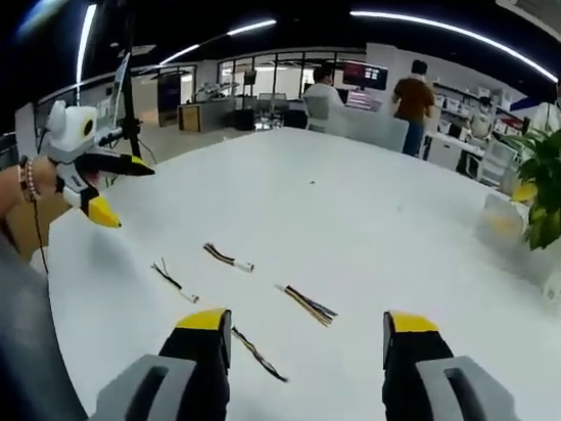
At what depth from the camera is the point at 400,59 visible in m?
3.696

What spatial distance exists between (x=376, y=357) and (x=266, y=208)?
305 millimetres

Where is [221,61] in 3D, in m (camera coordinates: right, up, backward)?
(-1.976, 4.638, -5.429)

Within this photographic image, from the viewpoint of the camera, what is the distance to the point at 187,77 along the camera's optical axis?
496.5cm

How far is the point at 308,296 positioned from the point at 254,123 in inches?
200.31

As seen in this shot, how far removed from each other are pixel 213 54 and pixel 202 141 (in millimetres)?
3556

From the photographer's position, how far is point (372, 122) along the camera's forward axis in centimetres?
94.6

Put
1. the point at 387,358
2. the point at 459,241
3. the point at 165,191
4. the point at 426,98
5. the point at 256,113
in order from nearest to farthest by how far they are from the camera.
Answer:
1. the point at 387,358
2. the point at 459,241
3. the point at 165,191
4. the point at 426,98
5. the point at 256,113

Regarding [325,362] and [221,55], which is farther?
[221,55]

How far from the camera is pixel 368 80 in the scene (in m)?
2.509

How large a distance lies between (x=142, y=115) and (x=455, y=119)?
748.1 centimetres

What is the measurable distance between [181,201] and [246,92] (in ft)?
19.125

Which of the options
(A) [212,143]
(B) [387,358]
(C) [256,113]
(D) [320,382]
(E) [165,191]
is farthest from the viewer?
(C) [256,113]

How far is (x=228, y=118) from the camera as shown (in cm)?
496.8

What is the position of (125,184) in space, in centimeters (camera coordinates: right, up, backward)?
(-46.1, 8.1, -51.5)

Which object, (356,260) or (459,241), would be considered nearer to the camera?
(356,260)

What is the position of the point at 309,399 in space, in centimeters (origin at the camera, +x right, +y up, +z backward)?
(2.0, -16.4, -13.4)

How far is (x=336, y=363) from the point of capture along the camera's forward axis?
164mm

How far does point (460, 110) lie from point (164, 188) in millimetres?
5341

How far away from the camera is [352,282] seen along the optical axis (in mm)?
253

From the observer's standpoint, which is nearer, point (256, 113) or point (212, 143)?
point (212, 143)

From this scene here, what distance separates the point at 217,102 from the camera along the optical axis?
4.588m

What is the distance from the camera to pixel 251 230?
34.6cm
